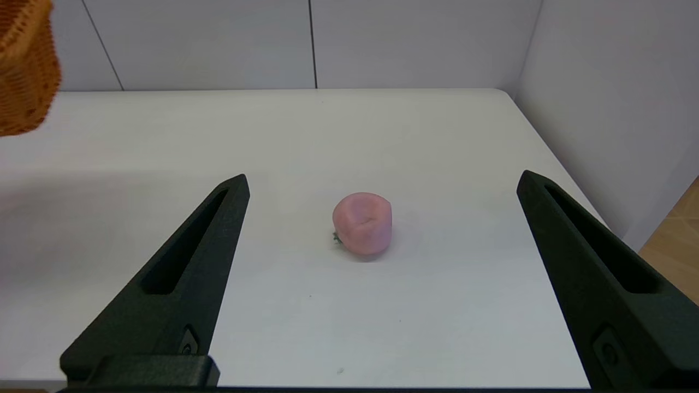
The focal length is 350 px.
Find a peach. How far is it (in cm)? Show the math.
Location: (362, 222)
Endpoints: (362, 192), (362, 256)
Apparent size = 256 - 192 = 64 px
Actual size ≈ 6.6 cm
Distance = focal length · actual size / apparent size = 350 · 6.6 / 64 = 36.1 cm
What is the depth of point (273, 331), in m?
0.306
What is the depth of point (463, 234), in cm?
38.7
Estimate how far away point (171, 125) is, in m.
0.620
